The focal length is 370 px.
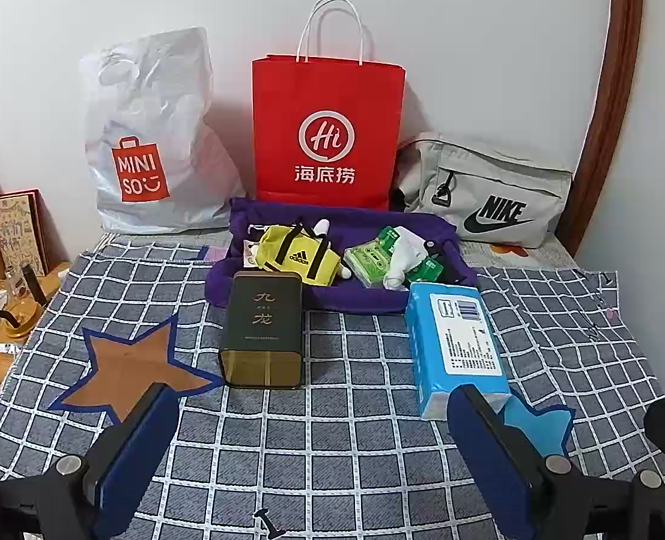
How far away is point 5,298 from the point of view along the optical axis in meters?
0.588

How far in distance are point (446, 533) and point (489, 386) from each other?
14.6 cm

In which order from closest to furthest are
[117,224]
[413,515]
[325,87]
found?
[413,515] → [325,87] → [117,224]

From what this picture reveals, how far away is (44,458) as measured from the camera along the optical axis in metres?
0.245

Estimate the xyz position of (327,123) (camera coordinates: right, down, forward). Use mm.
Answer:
(-6, -224, 534)

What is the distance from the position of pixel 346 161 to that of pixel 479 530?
1.736 feet

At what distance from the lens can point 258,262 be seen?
0.473m

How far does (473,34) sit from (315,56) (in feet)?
0.990

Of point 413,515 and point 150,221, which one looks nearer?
point 413,515

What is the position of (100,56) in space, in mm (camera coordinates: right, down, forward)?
(-311, -300, 371)

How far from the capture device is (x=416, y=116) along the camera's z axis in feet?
2.136

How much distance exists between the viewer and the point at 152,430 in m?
0.084

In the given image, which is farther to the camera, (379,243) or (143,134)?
(379,243)

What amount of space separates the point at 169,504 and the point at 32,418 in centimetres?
18.7

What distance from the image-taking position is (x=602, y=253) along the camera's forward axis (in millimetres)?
690

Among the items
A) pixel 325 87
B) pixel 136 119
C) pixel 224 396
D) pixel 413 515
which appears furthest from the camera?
pixel 325 87

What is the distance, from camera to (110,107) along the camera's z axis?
0.409 metres

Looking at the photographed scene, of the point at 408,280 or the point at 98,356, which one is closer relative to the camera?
the point at 98,356

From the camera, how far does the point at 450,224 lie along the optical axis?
598mm

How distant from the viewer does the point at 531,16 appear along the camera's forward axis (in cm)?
51.8

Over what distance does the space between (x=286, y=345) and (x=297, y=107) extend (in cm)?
36.5

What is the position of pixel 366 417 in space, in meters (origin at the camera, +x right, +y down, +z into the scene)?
(0.035, 0.148, 0.351)

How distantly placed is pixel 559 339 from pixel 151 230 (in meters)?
0.652
